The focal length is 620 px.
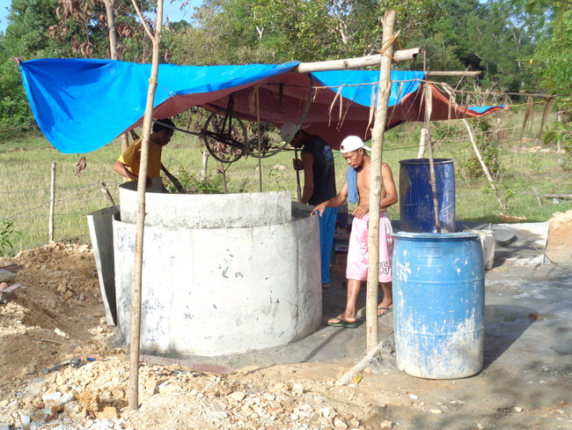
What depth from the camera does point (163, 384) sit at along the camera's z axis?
153 inches

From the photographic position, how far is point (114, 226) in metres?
5.18

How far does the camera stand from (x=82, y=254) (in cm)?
754

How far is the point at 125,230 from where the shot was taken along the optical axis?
500 cm

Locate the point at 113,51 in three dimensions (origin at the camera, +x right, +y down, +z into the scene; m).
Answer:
(-2.19, -2.08, 7.88)

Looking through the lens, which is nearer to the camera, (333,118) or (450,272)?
(450,272)

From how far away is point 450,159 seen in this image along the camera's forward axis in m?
6.77

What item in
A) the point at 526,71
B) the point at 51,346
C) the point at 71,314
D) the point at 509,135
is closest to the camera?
the point at 51,346

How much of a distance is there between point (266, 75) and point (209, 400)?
2.54 m

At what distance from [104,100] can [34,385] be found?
7.08 ft

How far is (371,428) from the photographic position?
348 cm

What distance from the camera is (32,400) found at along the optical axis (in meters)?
3.81

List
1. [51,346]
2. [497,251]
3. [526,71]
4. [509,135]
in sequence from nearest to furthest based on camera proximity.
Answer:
[51,346] < [497,251] < [509,135] < [526,71]

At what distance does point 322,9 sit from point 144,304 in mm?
13994

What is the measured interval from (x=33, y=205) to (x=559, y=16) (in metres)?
11.5

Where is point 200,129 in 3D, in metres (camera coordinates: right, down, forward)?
(-1.05, -1.05, 7.61)

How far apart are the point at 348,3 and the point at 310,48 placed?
162cm

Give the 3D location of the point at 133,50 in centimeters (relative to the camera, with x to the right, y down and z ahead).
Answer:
(-435, -468, 1767)

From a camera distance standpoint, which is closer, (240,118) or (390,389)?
(390,389)

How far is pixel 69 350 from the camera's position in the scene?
188 inches

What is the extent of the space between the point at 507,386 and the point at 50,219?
6.40m

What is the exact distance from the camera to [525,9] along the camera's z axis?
1503 mm

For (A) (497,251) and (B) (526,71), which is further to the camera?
(B) (526,71)
